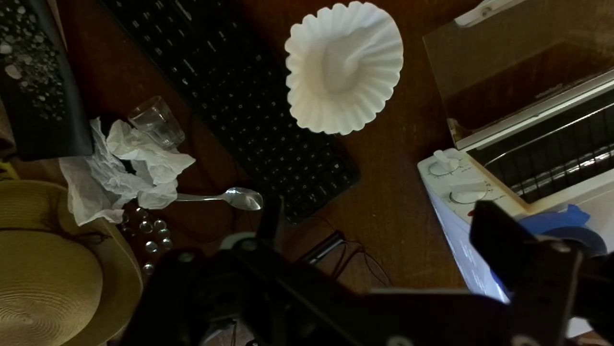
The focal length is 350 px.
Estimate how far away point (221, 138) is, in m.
0.50
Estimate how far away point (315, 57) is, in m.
0.47
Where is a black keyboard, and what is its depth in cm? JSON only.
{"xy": [230, 91], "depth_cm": 47.0}
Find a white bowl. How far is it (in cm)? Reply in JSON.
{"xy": [343, 69], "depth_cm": 48.3}
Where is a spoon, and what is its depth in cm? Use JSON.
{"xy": [242, 198], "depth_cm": 54.3}
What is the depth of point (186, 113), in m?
0.50
